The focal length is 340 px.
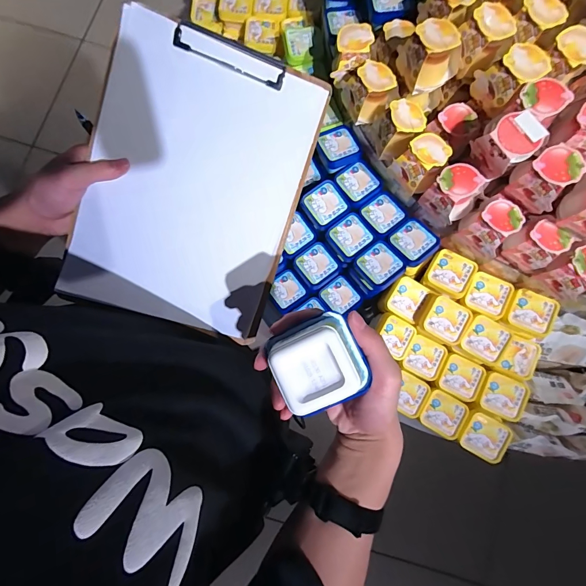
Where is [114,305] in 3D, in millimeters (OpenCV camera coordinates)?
(-197, 14, 378)

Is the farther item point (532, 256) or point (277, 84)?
point (532, 256)

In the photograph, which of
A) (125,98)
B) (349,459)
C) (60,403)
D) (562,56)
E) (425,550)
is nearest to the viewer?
(60,403)

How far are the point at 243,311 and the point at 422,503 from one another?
5.876 ft

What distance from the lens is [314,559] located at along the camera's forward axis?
0.963 ft

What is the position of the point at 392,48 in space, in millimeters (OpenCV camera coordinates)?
(162, -397, 556)

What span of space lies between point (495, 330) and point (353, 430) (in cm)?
41.0

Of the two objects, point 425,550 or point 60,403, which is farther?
point 425,550

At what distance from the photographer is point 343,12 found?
2.039 feet

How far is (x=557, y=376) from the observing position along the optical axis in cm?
69.3

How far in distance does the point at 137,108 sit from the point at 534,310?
66.6 centimetres

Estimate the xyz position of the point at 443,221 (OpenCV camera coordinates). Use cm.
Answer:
(23.9, -11.3, 54.5)

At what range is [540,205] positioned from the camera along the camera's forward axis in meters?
0.48

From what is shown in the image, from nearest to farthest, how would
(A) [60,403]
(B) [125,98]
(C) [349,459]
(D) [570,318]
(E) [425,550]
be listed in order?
(A) [60,403], (C) [349,459], (B) [125,98], (D) [570,318], (E) [425,550]

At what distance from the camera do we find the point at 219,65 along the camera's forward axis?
1.188ft

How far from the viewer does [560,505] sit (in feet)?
5.45

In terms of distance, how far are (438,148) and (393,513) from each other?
171.4 centimetres

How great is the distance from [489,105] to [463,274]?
10.36 inches

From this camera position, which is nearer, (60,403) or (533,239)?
(60,403)

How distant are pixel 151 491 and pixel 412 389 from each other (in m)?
0.53

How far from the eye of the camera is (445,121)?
52.6 cm

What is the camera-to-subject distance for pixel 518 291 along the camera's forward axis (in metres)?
0.60

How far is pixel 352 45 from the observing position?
1.796 feet
